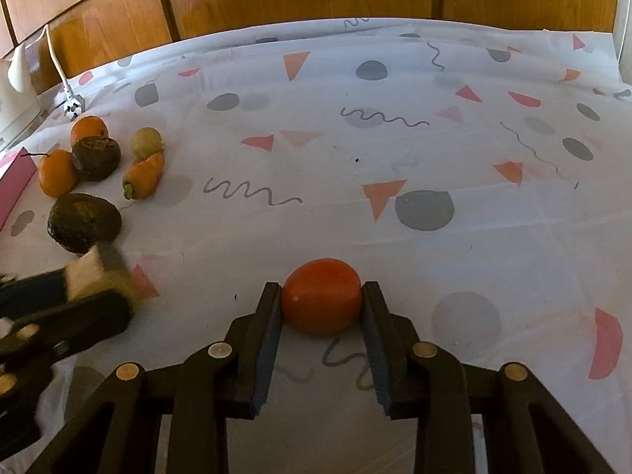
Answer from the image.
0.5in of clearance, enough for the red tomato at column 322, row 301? No
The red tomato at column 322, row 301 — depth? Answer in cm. 10.6
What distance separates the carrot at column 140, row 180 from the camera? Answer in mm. 172
